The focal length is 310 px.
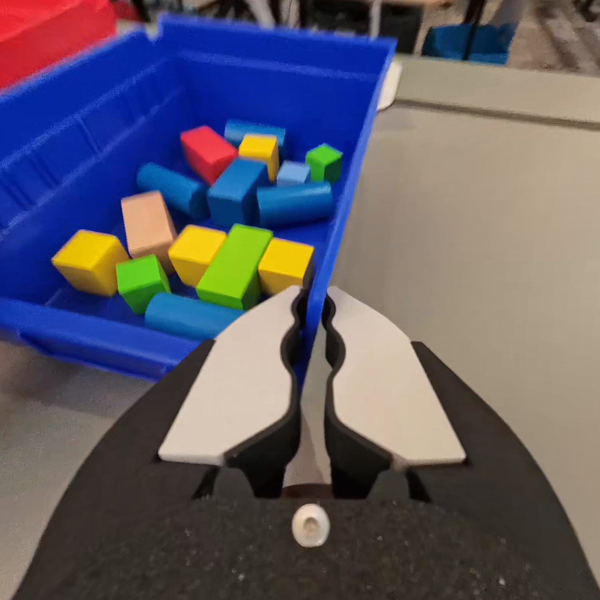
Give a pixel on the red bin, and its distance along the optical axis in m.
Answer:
[24,35], 0.267 m

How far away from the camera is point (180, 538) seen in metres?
0.047

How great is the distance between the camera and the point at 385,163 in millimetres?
339

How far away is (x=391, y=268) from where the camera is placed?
0.824 feet

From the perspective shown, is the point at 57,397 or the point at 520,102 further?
the point at 520,102

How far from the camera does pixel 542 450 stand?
16.8 centimetres

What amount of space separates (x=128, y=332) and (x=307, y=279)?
0.110 m

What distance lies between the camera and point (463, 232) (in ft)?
0.902

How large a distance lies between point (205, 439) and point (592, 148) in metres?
0.508

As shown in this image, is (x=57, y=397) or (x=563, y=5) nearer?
(x=57, y=397)

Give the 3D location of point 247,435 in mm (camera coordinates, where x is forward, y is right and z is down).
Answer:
(66, -11, 30)

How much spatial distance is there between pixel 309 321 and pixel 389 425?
5.5 centimetres

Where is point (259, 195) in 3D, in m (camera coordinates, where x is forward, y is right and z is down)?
(0.250, -0.031, -0.082)

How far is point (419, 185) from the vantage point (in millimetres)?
316

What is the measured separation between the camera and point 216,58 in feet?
0.978

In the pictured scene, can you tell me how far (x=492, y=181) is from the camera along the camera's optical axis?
318mm

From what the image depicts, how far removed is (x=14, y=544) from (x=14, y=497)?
2.2 centimetres
